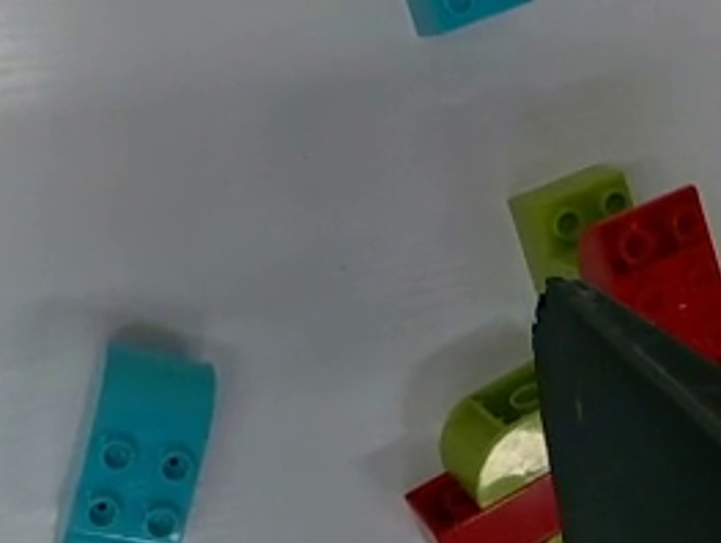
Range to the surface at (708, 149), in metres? Around 0.360 metres.
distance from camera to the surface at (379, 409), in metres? Around 0.346 metres.
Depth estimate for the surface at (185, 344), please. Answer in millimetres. Around 325 millimetres.
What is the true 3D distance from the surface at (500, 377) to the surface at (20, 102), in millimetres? Around 173 millimetres.
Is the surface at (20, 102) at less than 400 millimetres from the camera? Yes.
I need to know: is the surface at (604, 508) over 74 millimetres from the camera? Yes.
